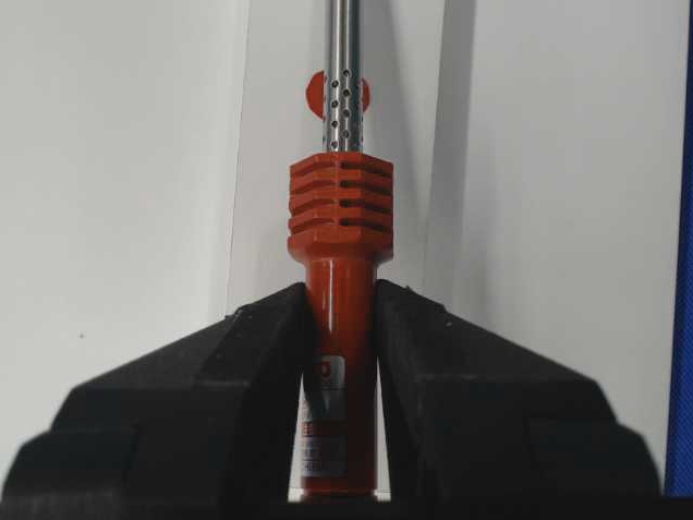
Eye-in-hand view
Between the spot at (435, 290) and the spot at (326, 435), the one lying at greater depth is the spot at (435, 290).
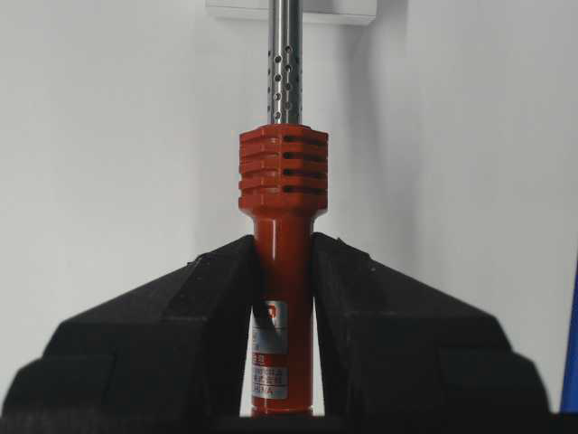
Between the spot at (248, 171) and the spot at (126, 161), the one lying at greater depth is the spot at (126, 161).
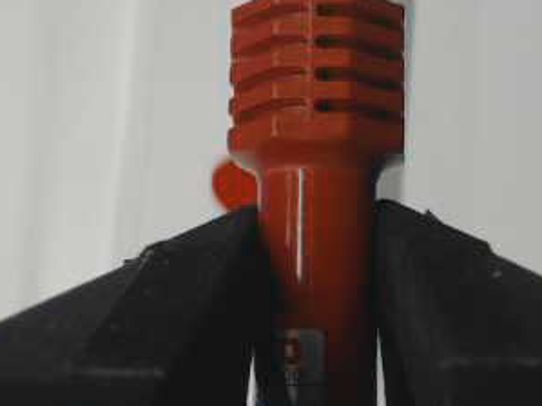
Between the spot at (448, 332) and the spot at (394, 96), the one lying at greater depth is the spot at (394, 96).
